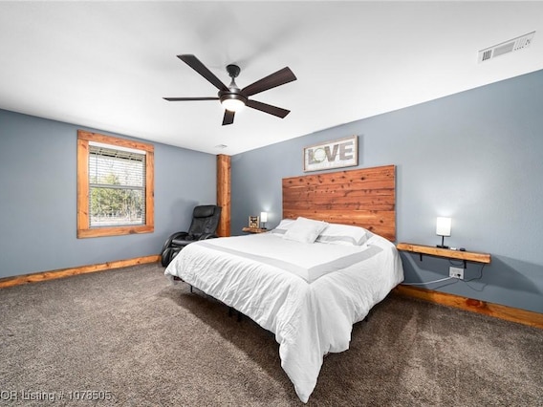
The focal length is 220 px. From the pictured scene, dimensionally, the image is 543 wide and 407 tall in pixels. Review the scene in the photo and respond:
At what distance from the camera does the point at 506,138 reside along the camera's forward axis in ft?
7.58

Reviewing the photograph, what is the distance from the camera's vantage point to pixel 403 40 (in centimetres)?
176

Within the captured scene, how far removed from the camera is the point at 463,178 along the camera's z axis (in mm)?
2538

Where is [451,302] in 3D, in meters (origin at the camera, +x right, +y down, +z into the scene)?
(2.09, 1.15, 2.58)

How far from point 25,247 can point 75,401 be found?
3.04 meters

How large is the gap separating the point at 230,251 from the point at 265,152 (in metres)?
2.97

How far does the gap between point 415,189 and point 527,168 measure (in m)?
0.95

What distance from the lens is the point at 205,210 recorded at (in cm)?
453

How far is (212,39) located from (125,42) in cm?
71

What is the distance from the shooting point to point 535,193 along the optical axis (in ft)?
7.14

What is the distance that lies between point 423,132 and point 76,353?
13.6 ft

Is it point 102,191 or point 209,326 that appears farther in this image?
point 102,191

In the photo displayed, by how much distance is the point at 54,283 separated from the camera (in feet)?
10.2

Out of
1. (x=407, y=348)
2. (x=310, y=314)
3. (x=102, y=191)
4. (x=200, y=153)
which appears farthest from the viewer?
(x=200, y=153)

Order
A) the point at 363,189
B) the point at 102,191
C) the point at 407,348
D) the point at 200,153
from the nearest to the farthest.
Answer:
1. the point at 407,348
2. the point at 363,189
3. the point at 102,191
4. the point at 200,153

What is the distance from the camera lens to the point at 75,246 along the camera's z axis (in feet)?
11.5

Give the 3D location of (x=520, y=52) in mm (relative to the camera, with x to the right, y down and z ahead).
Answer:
(2136, -1301, 1913)

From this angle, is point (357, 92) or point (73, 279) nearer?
point (357, 92)

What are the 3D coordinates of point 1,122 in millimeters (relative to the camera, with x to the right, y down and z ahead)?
(-3685, -1102, 2941)

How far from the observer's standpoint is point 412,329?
209 centimetres

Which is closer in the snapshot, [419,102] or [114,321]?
[114,321]

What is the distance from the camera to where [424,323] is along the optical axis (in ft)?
7.19

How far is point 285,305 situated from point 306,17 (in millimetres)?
2015
